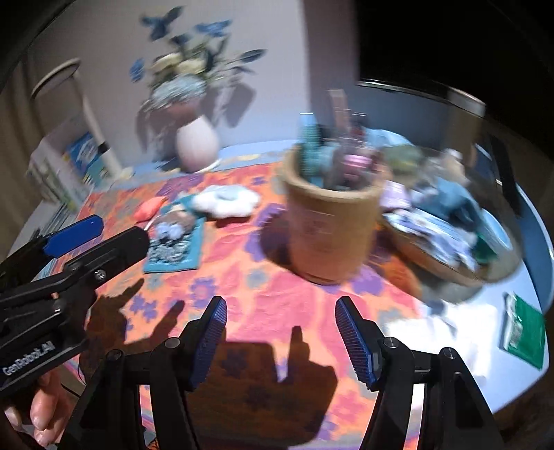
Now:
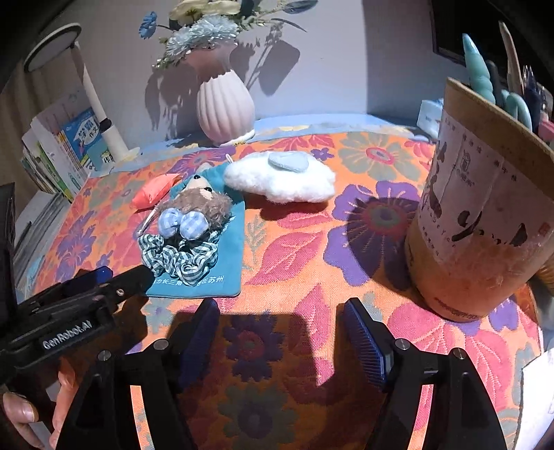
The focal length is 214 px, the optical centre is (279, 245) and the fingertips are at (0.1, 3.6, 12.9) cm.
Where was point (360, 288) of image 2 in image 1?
[259, 263]
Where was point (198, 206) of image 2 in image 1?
[178, 221]
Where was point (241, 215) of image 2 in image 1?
[203, 225]
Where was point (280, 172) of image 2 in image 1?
[222, 200]
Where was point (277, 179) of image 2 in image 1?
[219, 205]
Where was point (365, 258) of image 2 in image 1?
[266, 247]
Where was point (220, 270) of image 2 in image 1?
[190, 255]
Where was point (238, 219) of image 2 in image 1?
[201, 228]
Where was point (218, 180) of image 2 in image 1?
[189, 205]
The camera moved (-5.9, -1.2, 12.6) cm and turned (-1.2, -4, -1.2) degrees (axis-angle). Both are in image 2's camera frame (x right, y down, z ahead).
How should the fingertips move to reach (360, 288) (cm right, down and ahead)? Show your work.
Match in image 1: (259, 263)
Lens distortion: too large to triangulate
Depth by eye ≈ 12.9 cm
Right of the camera ≈ 5.2 cm
Down from the camera ≈ 2.7 cm
Offset = (right, down, depth) - fingertips = (5.2, 2.7, 12.9) - (0.1, 3.6, 12.9) = (5.1, -0.9, 0.0) cm
Between the fingers? no
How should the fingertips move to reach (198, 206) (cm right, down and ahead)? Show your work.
Match in image 1: (178, 221)
Lens distortion: small
Without the rotation = (178, 221) rotated by (1.2, 4, 1.2) degrees = (196, 215)
Disparity in y = 215 - 206 = 9 px, too small to triangulate
Depth by eye ≈ 14.9 cm
Right of the camera ≈ -6.0 cm
Down from the camera ≈ -3.0 cm
Offset = (right, down, depth) - fingertips = (-6.0, -3.0, 14.9) - (0.1, 3.6, 12.9) = (-6.1, -6.6, 2.0) cm
Between the fingers? no
